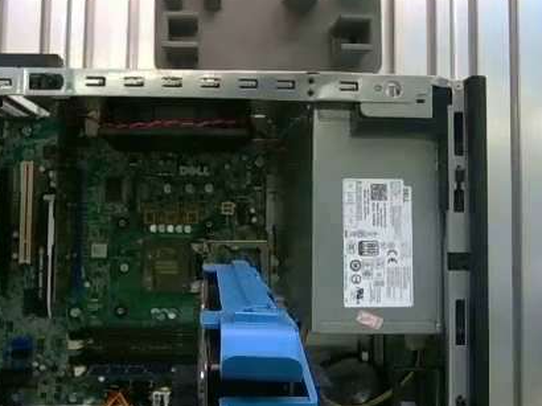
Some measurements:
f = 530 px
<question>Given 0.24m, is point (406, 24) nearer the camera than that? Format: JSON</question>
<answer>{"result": false}</answer>
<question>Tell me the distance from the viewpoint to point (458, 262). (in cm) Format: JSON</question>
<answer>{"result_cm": 32.6}</answer>
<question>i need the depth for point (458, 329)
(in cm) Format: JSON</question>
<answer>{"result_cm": 32.3}</answer>
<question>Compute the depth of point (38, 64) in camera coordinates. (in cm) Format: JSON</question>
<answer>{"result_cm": 30.7}</answer>
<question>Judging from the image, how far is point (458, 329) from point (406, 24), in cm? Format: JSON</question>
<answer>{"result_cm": 30.3}</answer>
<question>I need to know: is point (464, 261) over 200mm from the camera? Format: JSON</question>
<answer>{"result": true}</answer>
